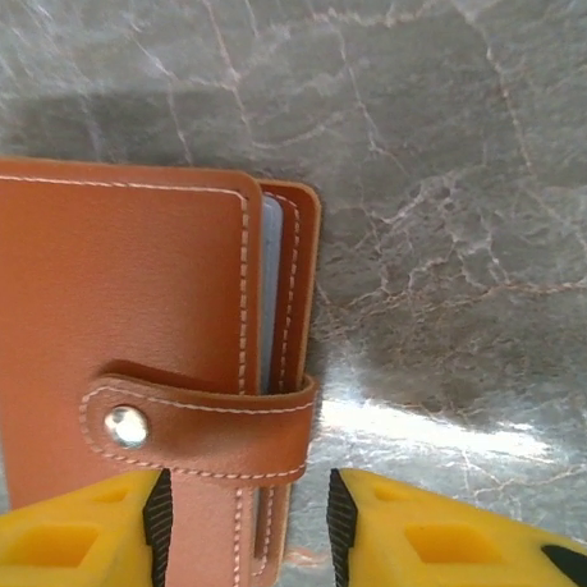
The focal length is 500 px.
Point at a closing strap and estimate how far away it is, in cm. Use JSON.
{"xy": [241, 440], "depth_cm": 10.1}
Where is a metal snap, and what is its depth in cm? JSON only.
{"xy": [124, 422], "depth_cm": 10.4}
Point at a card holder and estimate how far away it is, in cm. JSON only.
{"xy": [119, 271], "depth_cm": 9.9}
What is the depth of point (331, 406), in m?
0.114
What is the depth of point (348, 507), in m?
0.078
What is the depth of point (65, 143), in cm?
11.6
